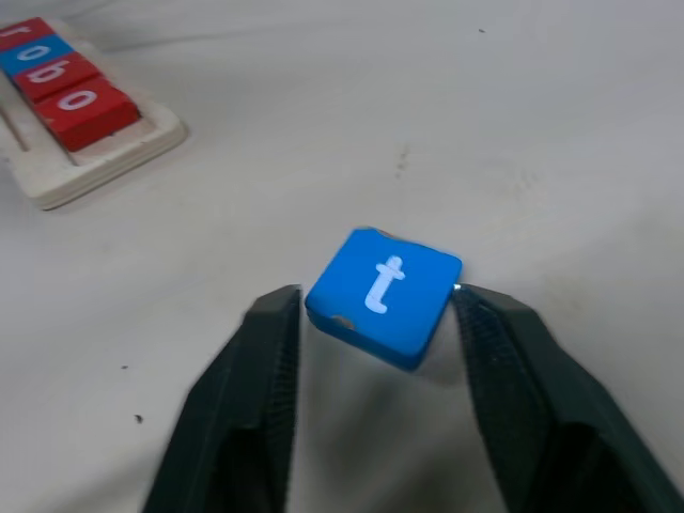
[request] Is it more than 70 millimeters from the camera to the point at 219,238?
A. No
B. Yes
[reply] B.
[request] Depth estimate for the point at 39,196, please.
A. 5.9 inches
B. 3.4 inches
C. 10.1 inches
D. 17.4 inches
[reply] A.
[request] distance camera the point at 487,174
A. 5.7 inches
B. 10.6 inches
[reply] A.
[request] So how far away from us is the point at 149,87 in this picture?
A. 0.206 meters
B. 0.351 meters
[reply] A.
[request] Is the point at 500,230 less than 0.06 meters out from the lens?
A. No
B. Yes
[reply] A.
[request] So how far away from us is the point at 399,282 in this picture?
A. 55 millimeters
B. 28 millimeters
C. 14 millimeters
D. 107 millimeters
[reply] D.
